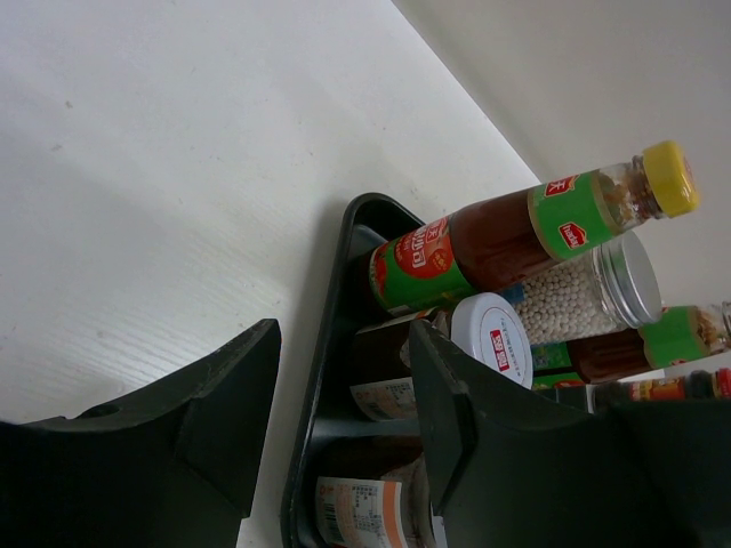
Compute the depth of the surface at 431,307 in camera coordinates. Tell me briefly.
About 27.2 cm.
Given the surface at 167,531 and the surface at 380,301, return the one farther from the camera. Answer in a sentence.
That's the surface at 380,301.
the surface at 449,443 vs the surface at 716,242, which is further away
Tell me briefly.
Probably the surface at 716,242.
